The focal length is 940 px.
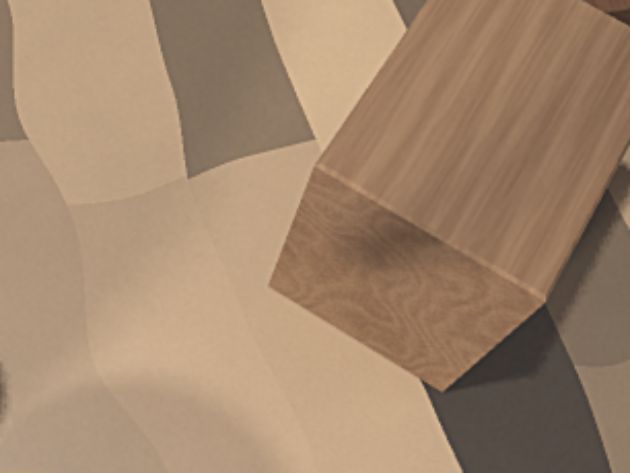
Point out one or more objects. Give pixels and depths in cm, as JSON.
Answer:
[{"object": "block", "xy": [468, 167], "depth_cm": 18.4}]

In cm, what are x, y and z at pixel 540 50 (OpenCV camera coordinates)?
(4.4, -3.7, 19.9)

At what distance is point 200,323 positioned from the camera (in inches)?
8.77

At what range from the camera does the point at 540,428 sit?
0.748ft

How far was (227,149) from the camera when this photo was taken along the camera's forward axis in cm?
24.5

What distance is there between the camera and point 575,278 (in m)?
0.248

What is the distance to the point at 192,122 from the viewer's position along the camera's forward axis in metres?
0.246

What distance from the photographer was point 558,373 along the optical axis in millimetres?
235

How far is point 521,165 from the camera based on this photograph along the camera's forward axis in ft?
0.611

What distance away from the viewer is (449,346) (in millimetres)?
207
